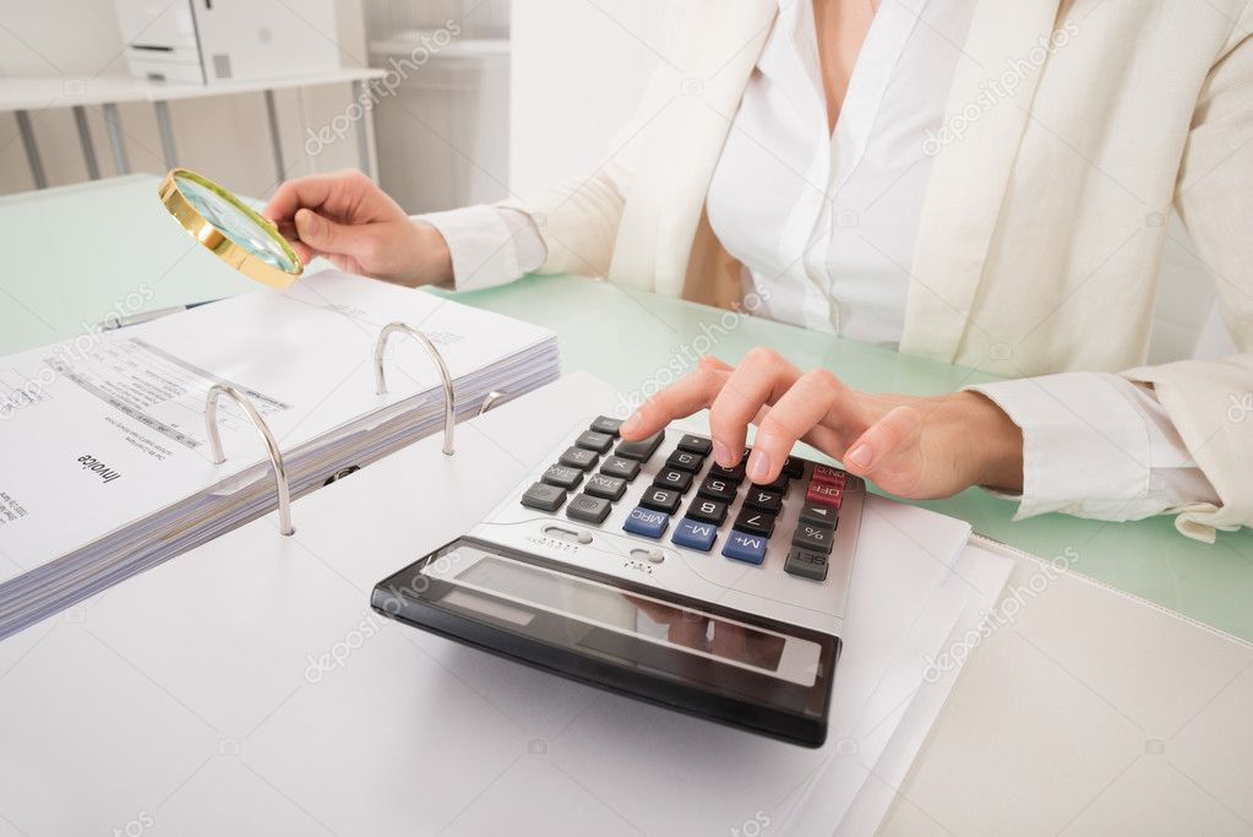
Q: The magnifying glass or the calculator, farther from camera?
A: The magnifying glass.
Q: How far away from the viewer does the metal binder ring near column 265, row 435 sit? Answer in mm.
A: 305 mm.
Q: How long is the calculator display screen, measured along its longest visible side? Answer in mm.
A: 111 mm.
Q: Estimate the camera's range to the calculator display screen. Answer in mm.
A: 265 mm.
